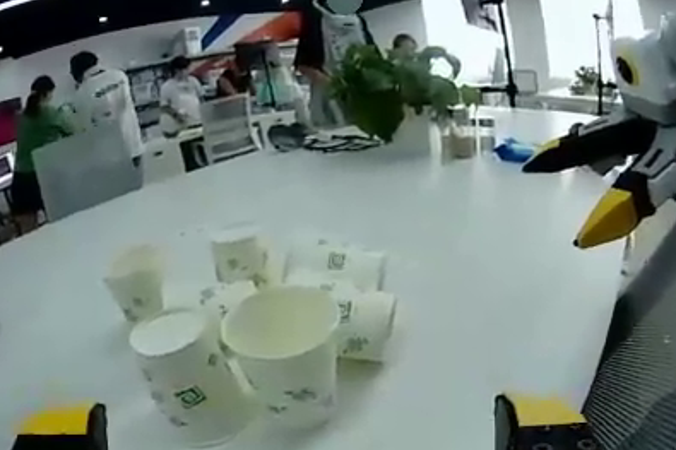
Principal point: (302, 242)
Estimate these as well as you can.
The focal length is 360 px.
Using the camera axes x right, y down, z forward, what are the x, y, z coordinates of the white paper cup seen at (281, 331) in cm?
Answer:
(-1.2, 6.3, 23.0)
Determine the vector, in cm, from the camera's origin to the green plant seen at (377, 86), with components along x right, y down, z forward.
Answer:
(17.8, -33.8, 76.7)
